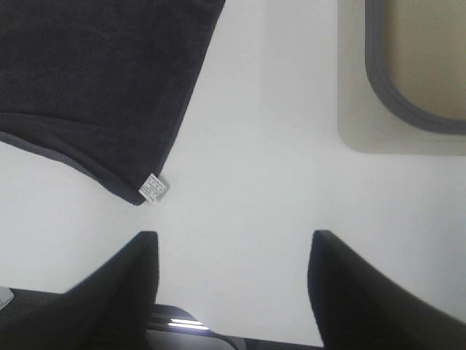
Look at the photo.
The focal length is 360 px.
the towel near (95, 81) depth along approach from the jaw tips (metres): 0.358
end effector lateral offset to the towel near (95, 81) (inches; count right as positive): -6.3
